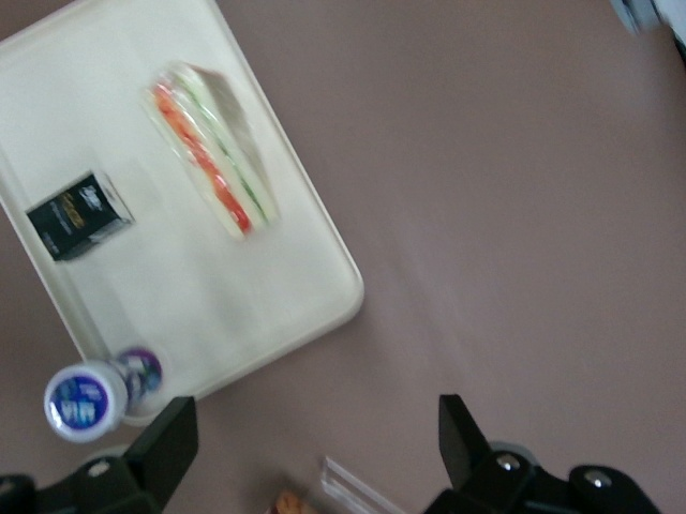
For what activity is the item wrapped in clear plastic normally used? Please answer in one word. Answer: Eating
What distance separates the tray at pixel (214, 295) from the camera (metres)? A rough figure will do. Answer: 0.39
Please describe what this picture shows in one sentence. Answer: A pale tray holding a wrapped sandwich and a small dark box rests on a brownish surface, with a white-lidded container at its edge and black gripper parts at the bottom of the view.
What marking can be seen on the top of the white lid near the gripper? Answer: The white lid bears a round blue label with pale lettering.
